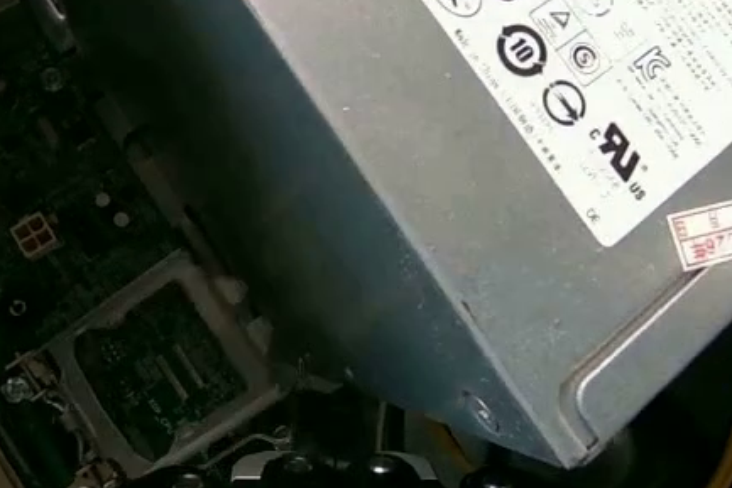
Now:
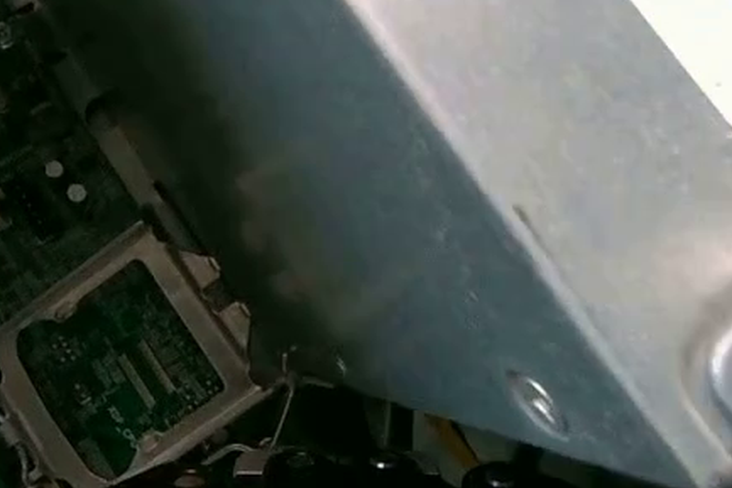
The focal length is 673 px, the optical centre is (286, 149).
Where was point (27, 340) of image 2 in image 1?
[82, 344]
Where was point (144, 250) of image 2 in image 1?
[181, 272]
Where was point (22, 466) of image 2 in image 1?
[79, 449]
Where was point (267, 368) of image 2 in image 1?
[286, 368]
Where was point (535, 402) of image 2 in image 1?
[480, 412]
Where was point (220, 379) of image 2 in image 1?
[243, 378]
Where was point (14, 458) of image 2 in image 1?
[72, 441]
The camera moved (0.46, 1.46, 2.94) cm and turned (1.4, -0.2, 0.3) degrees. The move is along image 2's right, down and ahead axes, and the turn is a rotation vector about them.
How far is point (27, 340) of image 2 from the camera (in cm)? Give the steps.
In image 1: (82, 344)
Lens distortion: small
Without the rotation = (82, 344) rotated by (-1.4, 0.2, -0.3) degrees = (84, 363)
Disparity in x = 84 - 27 = 57 px
Pixels from centre = 84 - 286 = -202 px
Depth = (focal length * move right - pixels from centre * move ahead) / disparity = (673 * 0.46 - (-202) * 2.94) / 57 = (309.58 - (-593.88)) / 57 = 903.46 / 57 = 15.9 cm
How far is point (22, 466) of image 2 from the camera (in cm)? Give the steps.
In image 1: (79, 449)
Lens distortion: small
Without the rotation = (79, 449) rotated by (-1.4, 0.2, -0.3) degrees = (81, 470)
Disparity in x = 81 - 22 = 59 px
Pixels from centre = 81 - 286 = -205 px
Depth = (focal length * move right - pixels from centre * move ahead) / disparity = (673 * 0.46 - (-205) * 2.94) / 59 = (309.58 - (-602.7)) / 59 = 912.28 / 59 = 15.5 cm
